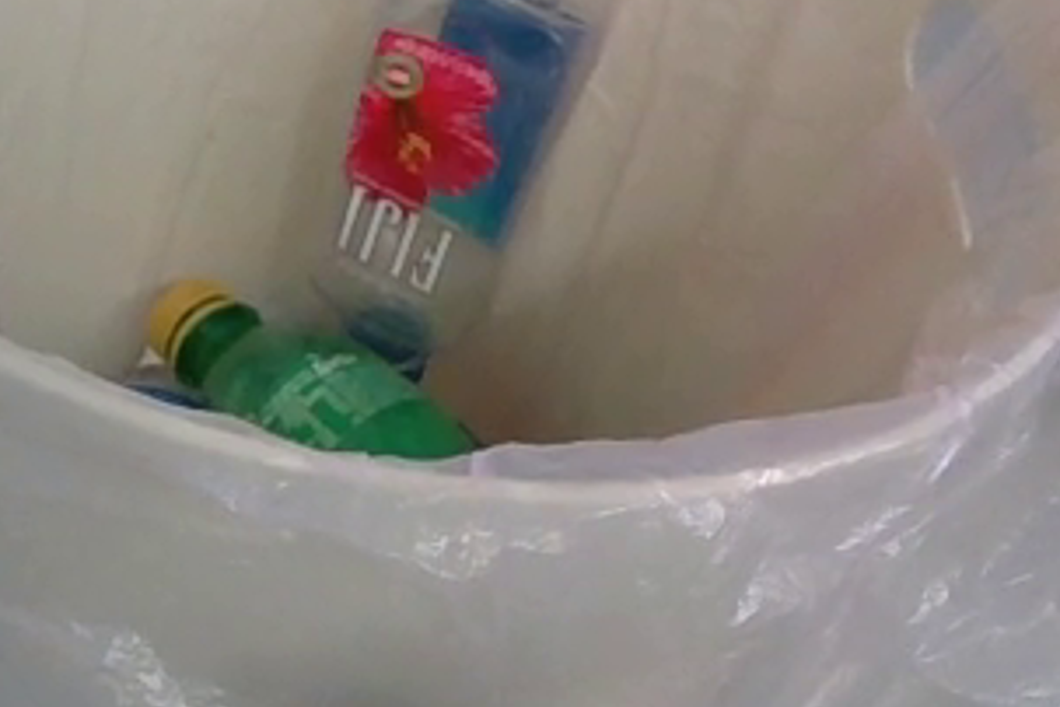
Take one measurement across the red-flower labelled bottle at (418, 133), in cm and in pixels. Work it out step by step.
Real size: about 5.1 cm
Endpoints: (358, 108), (528, 180)
Size in pixels = sqrt((528 - 358)^2 + (180 - 108)^2) = 185 px
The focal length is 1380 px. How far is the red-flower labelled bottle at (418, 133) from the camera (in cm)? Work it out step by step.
Depth = focal length * real size / size in pixels = 1380 * 5.1 / 185 = 38.0 cm
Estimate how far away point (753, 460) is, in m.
0.175
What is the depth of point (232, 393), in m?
0.401
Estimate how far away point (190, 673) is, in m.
0.160
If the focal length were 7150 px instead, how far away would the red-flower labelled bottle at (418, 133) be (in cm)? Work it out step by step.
Depth = focal length * real size / size in pixels = 7150 * 5.1 / 185 = 197.1 cm
